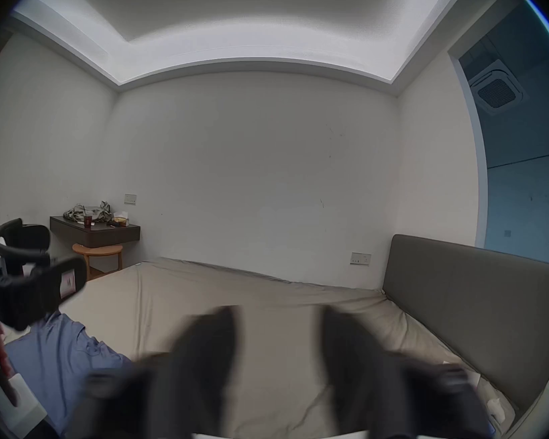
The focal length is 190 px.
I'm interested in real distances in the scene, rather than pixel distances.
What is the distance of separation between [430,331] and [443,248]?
1.556 ft

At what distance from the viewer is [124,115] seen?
155.9 cm

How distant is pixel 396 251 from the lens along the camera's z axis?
50.55 inches

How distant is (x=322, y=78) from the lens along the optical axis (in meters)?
1.456

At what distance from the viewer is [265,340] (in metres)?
0.671

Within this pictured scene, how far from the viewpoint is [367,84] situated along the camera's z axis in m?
1.401

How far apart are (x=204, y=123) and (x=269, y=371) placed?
180.1cm

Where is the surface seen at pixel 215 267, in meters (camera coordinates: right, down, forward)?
(-0.493, 0.396, 1.499)

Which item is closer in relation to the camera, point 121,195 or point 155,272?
point 155,272

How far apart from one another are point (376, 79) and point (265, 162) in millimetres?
1327

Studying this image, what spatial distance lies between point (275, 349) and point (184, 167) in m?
1.532

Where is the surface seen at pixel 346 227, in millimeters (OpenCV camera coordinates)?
(577, 58, 1458)

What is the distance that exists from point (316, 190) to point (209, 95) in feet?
4.400

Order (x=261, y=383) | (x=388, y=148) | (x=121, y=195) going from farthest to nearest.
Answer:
(x=121, y=195) → (x=388, y=148) → (x=261, y=383)

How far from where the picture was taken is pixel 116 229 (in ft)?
4.056

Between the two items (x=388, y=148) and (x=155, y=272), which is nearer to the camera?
(x=155, y=272)

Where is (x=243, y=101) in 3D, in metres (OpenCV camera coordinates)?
(-0.272, -1.059, 1.490)

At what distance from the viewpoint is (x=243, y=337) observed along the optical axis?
2.218ft

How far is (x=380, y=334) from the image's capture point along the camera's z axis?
2.425 ft

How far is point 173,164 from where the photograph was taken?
1.526 m

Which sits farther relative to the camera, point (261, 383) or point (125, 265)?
point (125, 265)

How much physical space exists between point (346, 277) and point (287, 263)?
1.693 ft

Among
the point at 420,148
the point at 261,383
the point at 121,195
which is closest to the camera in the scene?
the point at 261,383
